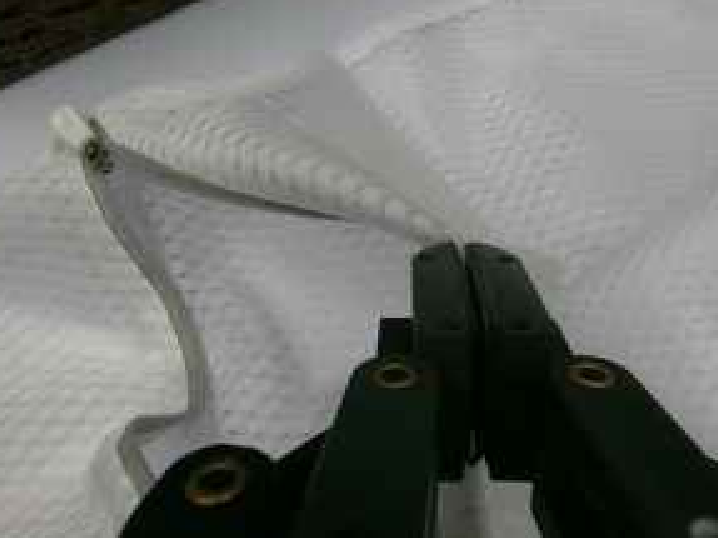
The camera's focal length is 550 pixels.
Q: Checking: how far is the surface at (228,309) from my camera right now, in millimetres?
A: Roughly 194 millimetres.
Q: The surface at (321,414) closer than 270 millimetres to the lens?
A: Yes.
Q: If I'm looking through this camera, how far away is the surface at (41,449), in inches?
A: Roughly 7.0 inches.
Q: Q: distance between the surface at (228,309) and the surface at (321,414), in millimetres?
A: Roughly 49 millimetres.
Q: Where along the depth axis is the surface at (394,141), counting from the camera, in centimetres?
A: Roughly 22.2 centimetres.
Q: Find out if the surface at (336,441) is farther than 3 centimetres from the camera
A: Yes.
